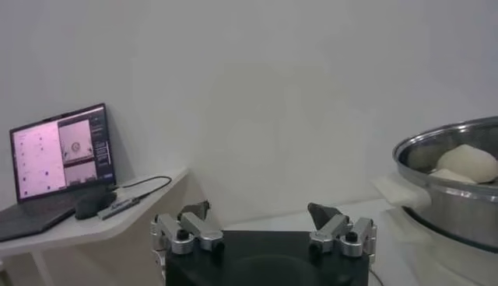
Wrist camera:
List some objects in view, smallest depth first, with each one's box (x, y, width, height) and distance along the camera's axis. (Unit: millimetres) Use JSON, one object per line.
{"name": "stainless steel steamer pot", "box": [393, 117, 105, 136], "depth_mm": 273}
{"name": "white steamed bun", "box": [430, 169, 45, 14], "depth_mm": 375}
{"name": "white steamed bun", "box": [437, 145, 61, 38], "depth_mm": 389}
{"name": "black computer mouse", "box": [75, 192, 42, 28], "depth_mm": 543}
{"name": "laptop", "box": [0, 103, 116, 139], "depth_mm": 795}

